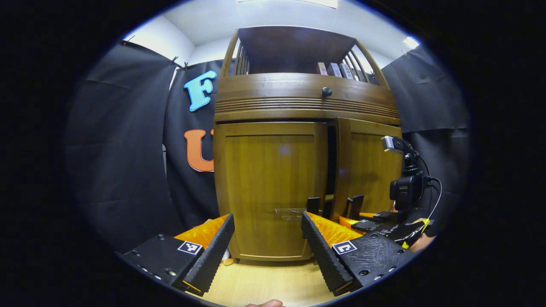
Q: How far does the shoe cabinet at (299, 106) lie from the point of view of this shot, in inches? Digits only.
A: 11.0
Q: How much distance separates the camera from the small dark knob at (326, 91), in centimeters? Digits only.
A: 26.4
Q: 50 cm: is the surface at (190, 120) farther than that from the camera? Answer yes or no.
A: yes
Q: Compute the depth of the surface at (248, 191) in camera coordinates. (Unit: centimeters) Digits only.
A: 29.6
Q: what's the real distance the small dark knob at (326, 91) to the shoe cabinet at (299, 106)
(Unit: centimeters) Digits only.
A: 8.0
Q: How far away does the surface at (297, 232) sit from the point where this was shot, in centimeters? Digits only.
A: 30.5
